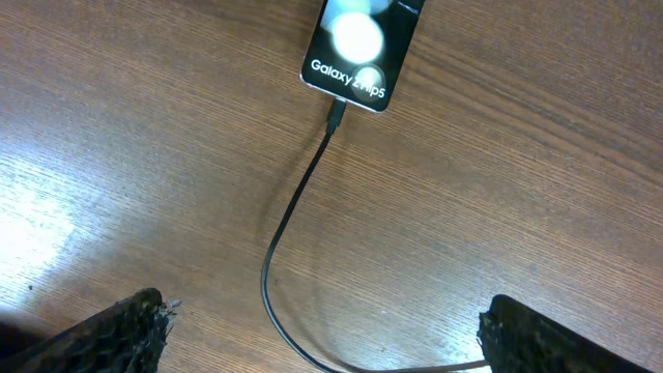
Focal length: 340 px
| distance from fingertips to the phone at (365, 27) (cm) | 22.1 |
